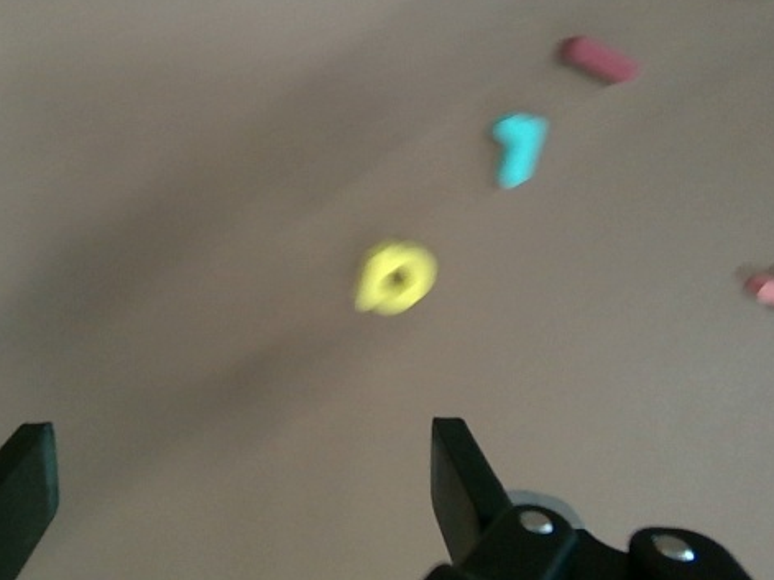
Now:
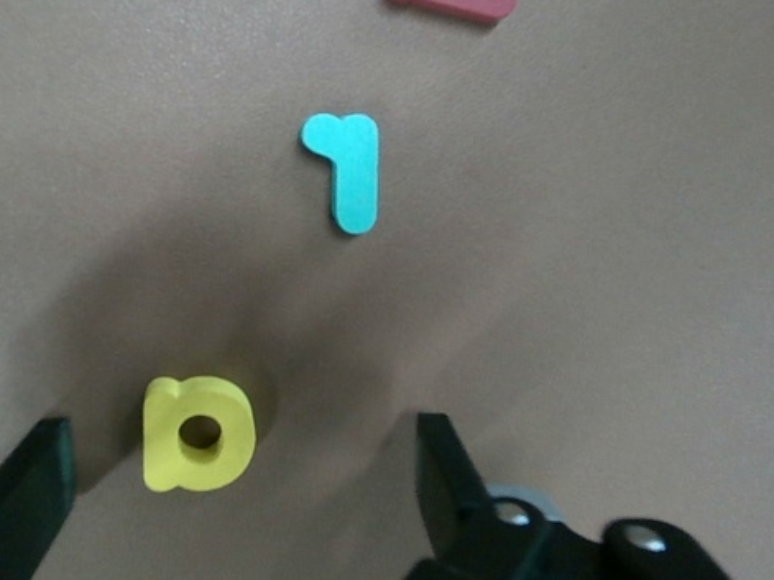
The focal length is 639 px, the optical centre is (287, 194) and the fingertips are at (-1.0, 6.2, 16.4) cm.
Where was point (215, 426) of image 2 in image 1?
[401, 277]
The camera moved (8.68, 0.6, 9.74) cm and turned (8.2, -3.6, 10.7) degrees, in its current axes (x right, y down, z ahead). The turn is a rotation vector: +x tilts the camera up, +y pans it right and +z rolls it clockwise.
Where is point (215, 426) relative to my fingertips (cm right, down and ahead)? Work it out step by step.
In image 1: (401, 277)
Lens distortion: small
With the camera's turn undone = (401, 277) rotated by (-8.2, 3.6, -10.7) degrees = (469, 346)
Shift in x = 469 - 215 = 254 px
Pixels from centre = 469 - 287 = 182 px
Depth = (focal length × move right - pixels from centre × move ahead) / shift = (639 × 8.68 - 182 × 9.74) / 254 = (5546.52 - 1772.68) / 254 = 3773.84 / 254 = 14.9 cm
Right of the camera = (x - centre x) × depth / focal length = (215 - 287) × 14.9 / 639 = -1.7 cm
Down from the camera = (y - centre y) × depth / focal length = (426 - 194) × 14.9 / 639 = 5.4 cm
Offset = (right, down, depth) - fingertips = (-1.7, 5.4, 14.9) - (-1.0, 6.2, 16.4) = (-0.7, -0.8, -1.5) cm
Between the fingers? yes
